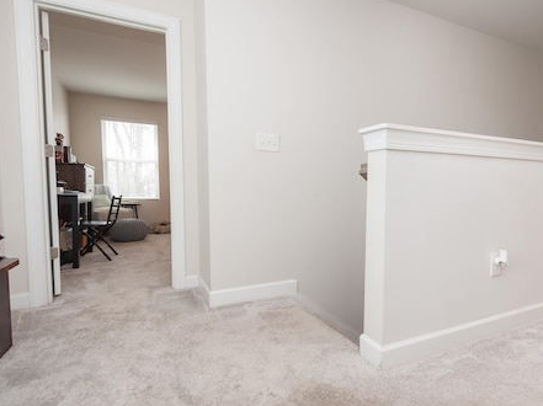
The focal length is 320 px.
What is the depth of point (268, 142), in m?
2.180
